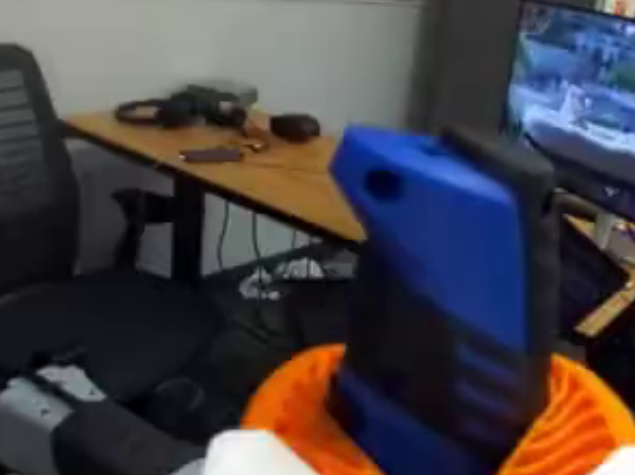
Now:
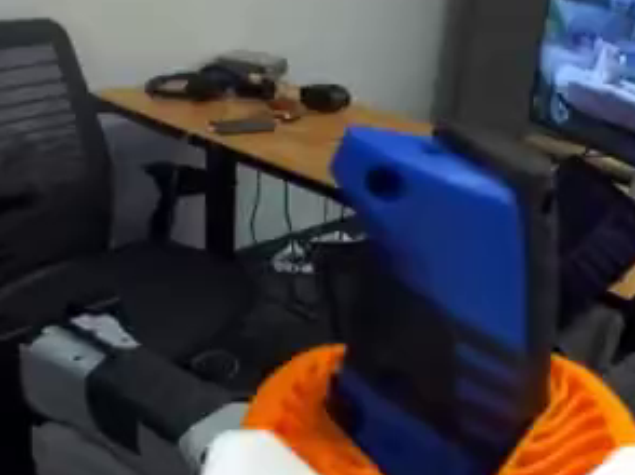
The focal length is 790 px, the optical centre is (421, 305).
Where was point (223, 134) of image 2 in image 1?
[192, 163]
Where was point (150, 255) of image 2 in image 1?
[115, 282]
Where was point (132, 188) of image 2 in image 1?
[99, 216]
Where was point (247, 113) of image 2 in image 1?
[216, 141]
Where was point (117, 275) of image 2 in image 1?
[81, 303]
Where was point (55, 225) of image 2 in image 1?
[18, 252]
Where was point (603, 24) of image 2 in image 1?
[569, 67]
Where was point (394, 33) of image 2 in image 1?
[364, 64]
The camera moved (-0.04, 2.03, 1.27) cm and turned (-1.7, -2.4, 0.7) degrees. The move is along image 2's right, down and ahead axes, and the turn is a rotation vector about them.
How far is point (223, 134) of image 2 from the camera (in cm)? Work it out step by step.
Same point in image 1: (192, 163)
Lens distortion: small
Corrected for the turn = (192, 163) rotated by (1.7, 2.4, -0.7) degrees = (224, 143)
Parallax in y = 143 - 134 = 9 px, too small to triangulate
Estimated depth: about 183.9 cm
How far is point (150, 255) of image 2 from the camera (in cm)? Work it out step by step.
Same point in image 1: (115, 282)
Lens distortion: small
Corrected for the turn = (115, 282) rotated by (1.7, 2.4, -0.7) degrees = (152, 263)
Parallax in y = 263 - 255 = 8 px, too small to triangulate
Estimated depth: about 190.2 cm
